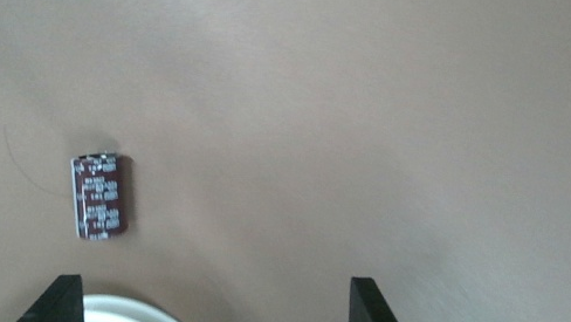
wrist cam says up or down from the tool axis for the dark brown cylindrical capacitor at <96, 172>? Up.
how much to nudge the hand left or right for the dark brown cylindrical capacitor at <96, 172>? Left by 7.3 cm.
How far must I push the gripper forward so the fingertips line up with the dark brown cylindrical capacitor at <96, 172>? Around 9.4 cm.
